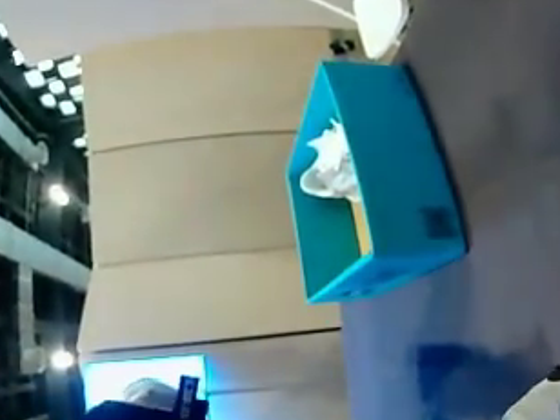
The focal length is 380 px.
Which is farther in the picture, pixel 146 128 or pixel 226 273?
pixel 146 128

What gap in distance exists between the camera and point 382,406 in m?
0.704

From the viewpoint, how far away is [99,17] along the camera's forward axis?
148.1 centimetres

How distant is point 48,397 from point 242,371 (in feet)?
16.342

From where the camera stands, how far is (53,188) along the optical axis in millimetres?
5480

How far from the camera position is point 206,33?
100.03 inches

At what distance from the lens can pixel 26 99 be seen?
4.883 m

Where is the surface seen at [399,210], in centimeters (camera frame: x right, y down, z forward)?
(14.6, -0.6, 45.7)

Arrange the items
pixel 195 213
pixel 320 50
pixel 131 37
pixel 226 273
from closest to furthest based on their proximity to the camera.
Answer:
pixel 131 37 → pixel 226 273 → pixel 195 213 → pixel 320 50

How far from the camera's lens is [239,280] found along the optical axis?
2.219 metres

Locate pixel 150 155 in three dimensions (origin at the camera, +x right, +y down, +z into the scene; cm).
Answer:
(-85.1, -39.5, 247.6)

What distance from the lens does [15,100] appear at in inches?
187.82

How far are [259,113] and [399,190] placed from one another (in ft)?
7.419

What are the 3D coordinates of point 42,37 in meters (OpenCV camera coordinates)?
(-1.034, -0.906, 1.443)

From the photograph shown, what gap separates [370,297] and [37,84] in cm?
569.4

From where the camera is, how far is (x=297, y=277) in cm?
227.2

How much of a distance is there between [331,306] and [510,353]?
5.849ft

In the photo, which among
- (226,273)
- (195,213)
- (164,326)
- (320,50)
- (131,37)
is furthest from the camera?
(320,50)

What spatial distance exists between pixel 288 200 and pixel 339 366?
3.620 feet

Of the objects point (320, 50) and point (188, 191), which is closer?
point (188, 191)

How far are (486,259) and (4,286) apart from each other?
18.771 ft

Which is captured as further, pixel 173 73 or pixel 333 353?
pixel 173 73

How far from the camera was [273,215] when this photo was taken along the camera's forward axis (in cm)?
249.3
